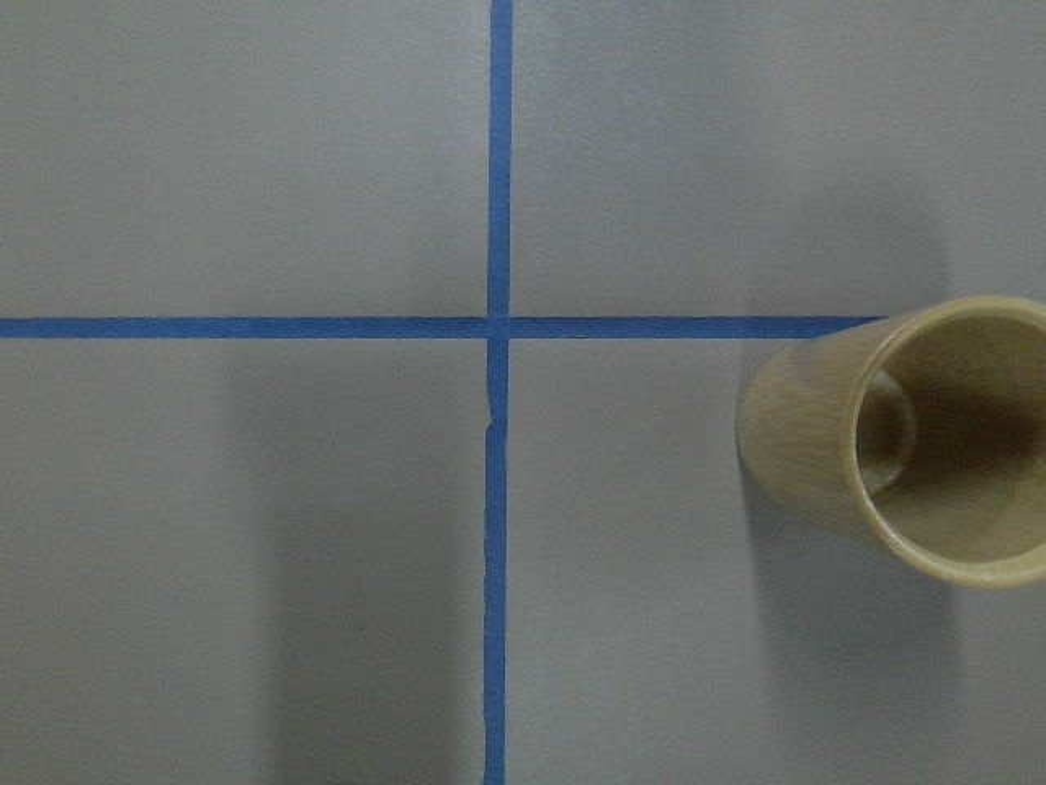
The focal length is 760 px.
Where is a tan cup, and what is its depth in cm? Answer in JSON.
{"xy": [894, 429], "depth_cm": 33.2}
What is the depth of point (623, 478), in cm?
34.6
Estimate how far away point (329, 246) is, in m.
0.352
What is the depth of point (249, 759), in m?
0.351
